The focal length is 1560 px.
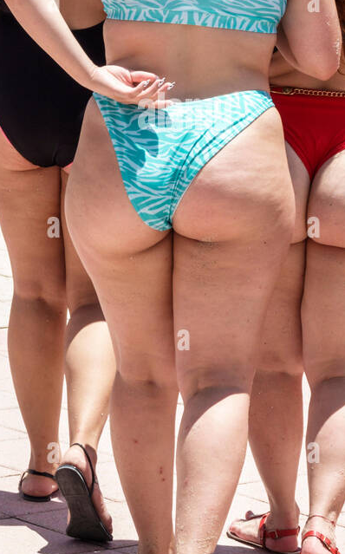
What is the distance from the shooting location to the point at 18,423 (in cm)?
447

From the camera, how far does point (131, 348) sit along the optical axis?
3270 mm

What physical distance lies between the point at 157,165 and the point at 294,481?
1005mm

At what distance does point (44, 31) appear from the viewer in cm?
308

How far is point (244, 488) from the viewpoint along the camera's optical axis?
13.7ft

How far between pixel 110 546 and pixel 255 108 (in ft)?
3.88

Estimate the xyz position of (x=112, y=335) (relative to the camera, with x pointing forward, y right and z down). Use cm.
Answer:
(333, -13, 12)

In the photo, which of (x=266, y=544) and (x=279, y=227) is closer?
(x=279, y=227)

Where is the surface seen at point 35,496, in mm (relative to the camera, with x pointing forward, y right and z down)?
(3967, -344, 548)

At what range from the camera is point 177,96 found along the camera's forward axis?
10.2 feet

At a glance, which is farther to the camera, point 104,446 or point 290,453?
point 104,446

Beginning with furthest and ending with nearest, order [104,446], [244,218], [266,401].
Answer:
[104,446], [266,401], [244,218]

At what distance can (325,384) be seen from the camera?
351cm

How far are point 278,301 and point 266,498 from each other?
76cm

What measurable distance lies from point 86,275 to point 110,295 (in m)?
0.61

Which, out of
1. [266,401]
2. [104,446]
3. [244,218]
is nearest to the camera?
[244,218]

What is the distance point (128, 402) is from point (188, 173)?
55 cm

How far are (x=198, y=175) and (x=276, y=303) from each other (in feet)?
1.92

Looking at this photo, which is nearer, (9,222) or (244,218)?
(244,218)

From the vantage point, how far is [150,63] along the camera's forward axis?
3.10 meters

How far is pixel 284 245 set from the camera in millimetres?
3202

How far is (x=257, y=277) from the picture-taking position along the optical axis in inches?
124

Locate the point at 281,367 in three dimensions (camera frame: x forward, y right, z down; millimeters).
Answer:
(3619, 251, 207)
